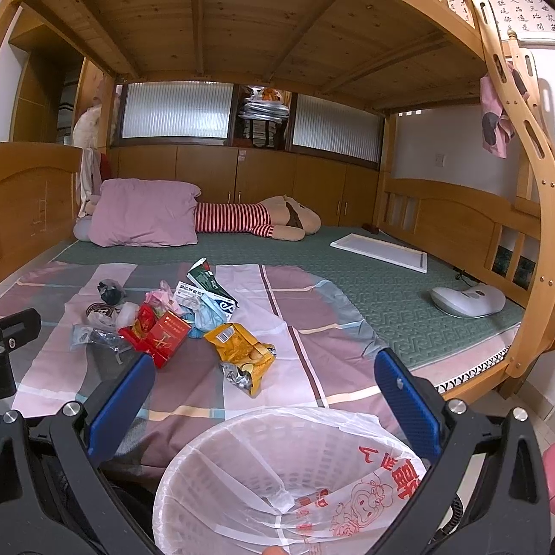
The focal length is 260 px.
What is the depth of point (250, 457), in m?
0.29
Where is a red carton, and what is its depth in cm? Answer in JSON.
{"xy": [169, 330], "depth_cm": 43.7}
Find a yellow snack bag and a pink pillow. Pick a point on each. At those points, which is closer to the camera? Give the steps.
Yellow snack bag: pixel (247, 359), depth ≈ 40.5 cm
Pink pillow: pixel (136, 212), depth ≈ 103.7 cm
Compare the depths: 40.5 < 103.7
Closer: yellow snack bag
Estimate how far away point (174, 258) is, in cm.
91.3
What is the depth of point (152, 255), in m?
0.93
